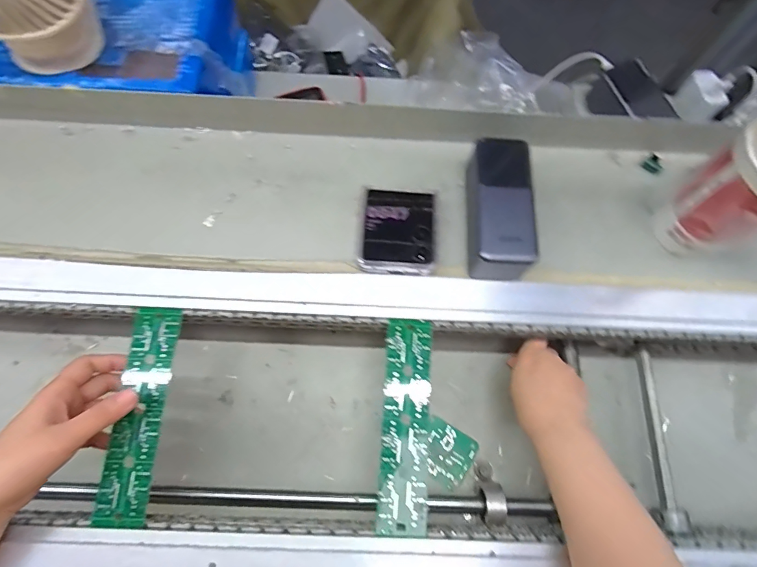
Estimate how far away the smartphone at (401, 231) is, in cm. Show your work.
Edges: (396, 191), (396, 273)
True size parallel to the image plane ≈ 8.1 cm
Apparent size = 273 - 191 = 82 px
Focal length ≈ 430 px
Distance = focal length · true size / apparent size = 430 · 8.1 / 82 = 42.5 cm
